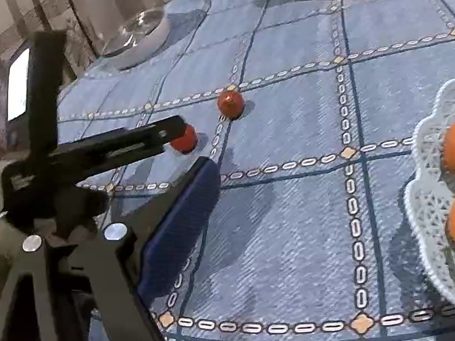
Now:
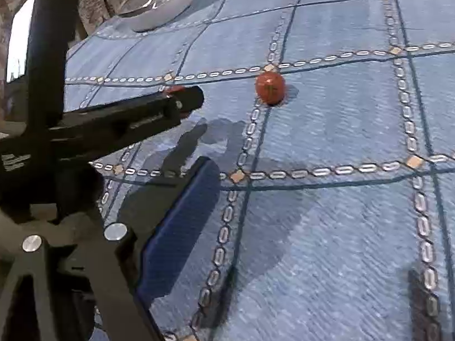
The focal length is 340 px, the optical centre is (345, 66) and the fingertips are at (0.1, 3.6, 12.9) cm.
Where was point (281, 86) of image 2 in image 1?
[239, 102]
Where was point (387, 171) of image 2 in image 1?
[324, 163]
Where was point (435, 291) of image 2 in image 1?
[363, 262]
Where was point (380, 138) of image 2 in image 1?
[321, 136]
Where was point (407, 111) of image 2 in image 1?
[344, 111]
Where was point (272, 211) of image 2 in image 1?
[231, 206]
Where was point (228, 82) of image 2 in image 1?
[198, 104]
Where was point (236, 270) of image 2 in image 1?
[203, 255]
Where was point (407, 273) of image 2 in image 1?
[340, 247]
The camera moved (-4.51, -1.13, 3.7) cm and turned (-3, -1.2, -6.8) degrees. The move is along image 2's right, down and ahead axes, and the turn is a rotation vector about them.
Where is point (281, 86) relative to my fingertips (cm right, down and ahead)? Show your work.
Same point in image 1: (239, 102)
Lens distortion: too large to triangulate
Estimated depth ≈ 28.8 cm
Right of the camera ≈ -5.6 cm
Down from the camera ≈ 1.7 cm
From the fingertips = (right, down, depth) - fingertips = (-5.6, 1.7, 28.8) - (0.1, 3.6, 12.9) = (-5.7, -1.9, 15.9) cm
Between the fingers? no
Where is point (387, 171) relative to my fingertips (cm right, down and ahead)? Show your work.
Same point in image 1: (324, 163)
Lens distortion: small
With the camera's turn undone = (324, 163) rotated by (3, 1.2, 6.8) degrees = (321, 141)
Parallax in x = 321 - 387 = -66 px
Pixels from centre = 321 - 345 = -24 px
Depth = (focal length × move right - pixels from centre × move ahead) / parallax = (340 × (-4.51) - (-24) × 3.7) / (-66) = (-1533.4 - (-88.8)) / (-66) = -1444.6 / (-66) = 21.9 cm
Right of the camera ≈ 2.8 cm
Down from the camera ≈ 7.0 cm
From the fingertips = (right, down, depth) - fingertips = (2.8, 7.0, 21.9) - (0.1, 3.6, 12.9) = (2.7, 3.4, 9.0) cm
Between the fingers? no
